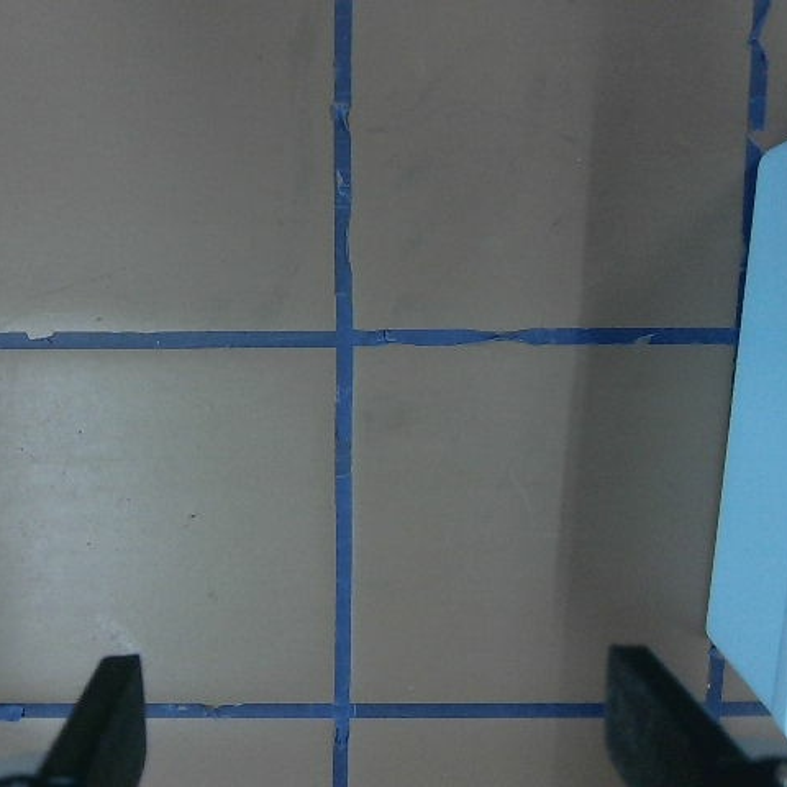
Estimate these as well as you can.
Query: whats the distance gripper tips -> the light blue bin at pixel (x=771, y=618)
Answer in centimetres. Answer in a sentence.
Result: I'd put it at 33.3 centimeters.
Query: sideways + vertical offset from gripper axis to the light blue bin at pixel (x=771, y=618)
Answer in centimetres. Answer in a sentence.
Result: Move 22.6 centimeters to the right and 8.5 centimeters down.
